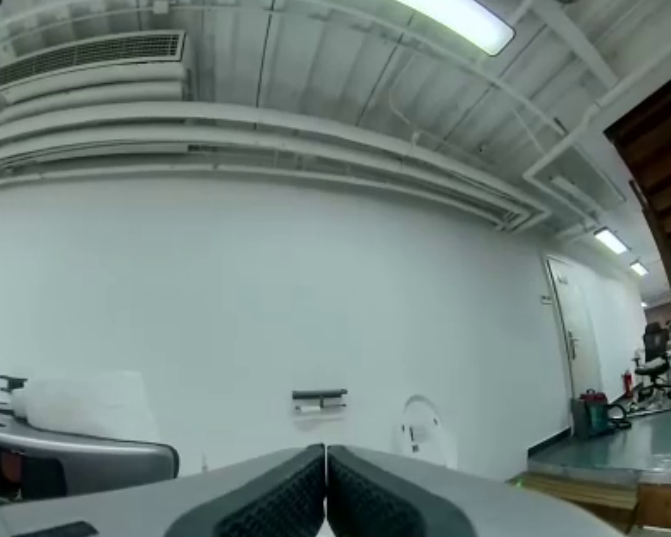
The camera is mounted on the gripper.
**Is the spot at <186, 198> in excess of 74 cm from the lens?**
yes

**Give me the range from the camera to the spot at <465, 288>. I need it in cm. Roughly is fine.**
approx. 214 cm

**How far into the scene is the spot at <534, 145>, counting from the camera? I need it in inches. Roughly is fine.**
approx. 80 in

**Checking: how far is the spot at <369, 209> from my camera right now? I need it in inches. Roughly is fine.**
approx. 83 in

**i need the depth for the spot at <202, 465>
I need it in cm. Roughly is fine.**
approx. 101 cm

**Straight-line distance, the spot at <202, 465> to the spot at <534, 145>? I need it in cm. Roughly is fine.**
approx. 350 cm

